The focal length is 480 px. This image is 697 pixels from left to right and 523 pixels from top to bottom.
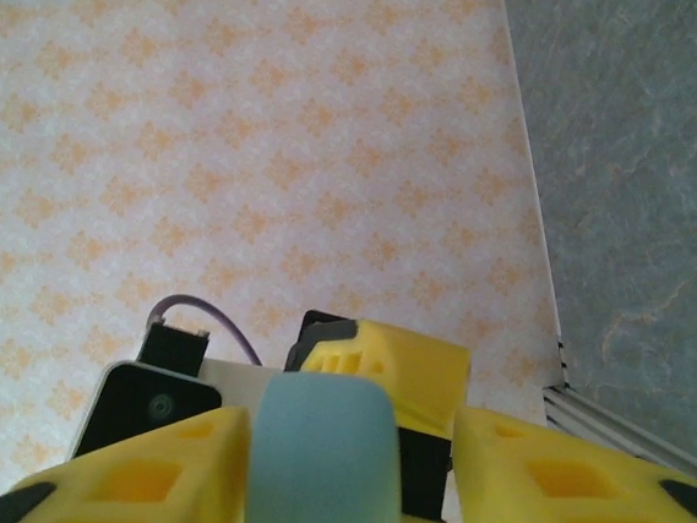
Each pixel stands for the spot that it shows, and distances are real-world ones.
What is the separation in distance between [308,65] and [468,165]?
0.290 m

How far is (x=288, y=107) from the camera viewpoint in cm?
71.9

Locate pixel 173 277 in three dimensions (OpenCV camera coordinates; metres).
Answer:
(-0.261, 0.023, 0.713)

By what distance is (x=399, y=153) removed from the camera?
730mm

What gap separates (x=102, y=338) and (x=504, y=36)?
30.19 inches

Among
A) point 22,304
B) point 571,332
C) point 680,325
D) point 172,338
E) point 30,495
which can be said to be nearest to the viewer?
point 30,495

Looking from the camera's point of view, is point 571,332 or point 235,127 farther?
point 235,127

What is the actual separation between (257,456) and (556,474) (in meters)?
0.047

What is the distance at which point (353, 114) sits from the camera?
2.378 ft

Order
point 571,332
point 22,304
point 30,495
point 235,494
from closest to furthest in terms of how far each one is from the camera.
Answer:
point 30,495
point 235,494
point 571,332
point 22,304

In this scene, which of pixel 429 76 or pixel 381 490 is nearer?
pixel 381 490

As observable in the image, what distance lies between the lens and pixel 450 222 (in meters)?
0.735

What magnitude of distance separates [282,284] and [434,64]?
41.2 cm

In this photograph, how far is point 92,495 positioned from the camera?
0.065 metres

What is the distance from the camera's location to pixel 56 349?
706mm

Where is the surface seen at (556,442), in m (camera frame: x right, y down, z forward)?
(0.032, 0.028, 0.075)

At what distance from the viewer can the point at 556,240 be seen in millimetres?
620

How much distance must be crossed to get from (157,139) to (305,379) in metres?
0.707

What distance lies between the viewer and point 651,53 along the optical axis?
396mm

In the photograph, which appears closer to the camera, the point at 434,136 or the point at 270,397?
the point at 270,397

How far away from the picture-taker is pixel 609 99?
1.515 ft

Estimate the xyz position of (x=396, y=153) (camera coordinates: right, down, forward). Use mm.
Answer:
(73, -165, 729)

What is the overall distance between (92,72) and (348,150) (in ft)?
1.305
